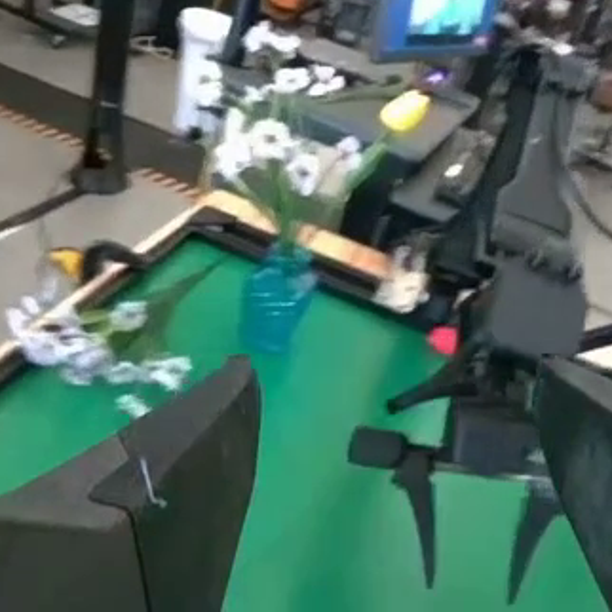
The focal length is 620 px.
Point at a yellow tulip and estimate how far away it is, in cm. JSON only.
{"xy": [403, 114], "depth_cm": 59.6}
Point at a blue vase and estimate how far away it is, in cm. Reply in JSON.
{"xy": [280, 286], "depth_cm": 68.0}
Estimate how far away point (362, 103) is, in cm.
118.7
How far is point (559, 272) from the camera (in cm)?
38.8
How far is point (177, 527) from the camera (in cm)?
6.7
